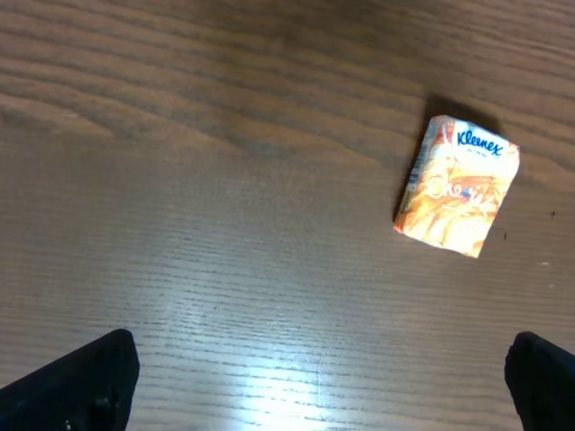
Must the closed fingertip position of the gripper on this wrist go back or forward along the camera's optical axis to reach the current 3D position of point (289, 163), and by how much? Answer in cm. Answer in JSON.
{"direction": "forward", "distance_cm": 14.7}

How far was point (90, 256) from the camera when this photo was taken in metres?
0.243

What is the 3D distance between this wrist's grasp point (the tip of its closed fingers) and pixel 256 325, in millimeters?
165

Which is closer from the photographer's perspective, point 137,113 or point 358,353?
point 137,113

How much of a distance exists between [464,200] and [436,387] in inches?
5.46

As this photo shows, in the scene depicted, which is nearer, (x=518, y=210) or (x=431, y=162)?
(x=431, y=162)

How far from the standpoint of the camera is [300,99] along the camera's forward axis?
0.237 metres

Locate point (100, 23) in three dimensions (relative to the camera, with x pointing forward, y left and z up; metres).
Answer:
(0.226, 0.105, 0.108)

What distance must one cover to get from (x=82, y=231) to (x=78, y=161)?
1.64 inches

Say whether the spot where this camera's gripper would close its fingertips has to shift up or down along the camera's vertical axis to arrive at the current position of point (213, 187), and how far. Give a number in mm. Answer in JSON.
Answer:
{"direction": "up", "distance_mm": 51}

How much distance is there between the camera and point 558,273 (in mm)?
261

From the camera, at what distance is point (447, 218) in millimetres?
223

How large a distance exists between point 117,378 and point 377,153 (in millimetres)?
194

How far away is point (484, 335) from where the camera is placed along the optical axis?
264mm

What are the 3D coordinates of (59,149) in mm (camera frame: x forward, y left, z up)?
(234, 130, 38)

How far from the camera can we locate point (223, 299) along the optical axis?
25.0 cm

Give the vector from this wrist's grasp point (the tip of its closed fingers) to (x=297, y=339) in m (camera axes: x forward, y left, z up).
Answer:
(0.162, 0.000, -0.048)

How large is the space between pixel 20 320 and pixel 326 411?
200mm

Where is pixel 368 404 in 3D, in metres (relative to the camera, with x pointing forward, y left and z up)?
(0.265, -0.056, -0.131)

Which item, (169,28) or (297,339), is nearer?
(169,28)

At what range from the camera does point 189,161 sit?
0.238 m

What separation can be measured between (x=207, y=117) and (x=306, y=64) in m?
0.067

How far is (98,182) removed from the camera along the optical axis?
238 millimetres

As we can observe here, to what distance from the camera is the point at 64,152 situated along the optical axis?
23.4 centimetres

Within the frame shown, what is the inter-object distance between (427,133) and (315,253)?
103mm
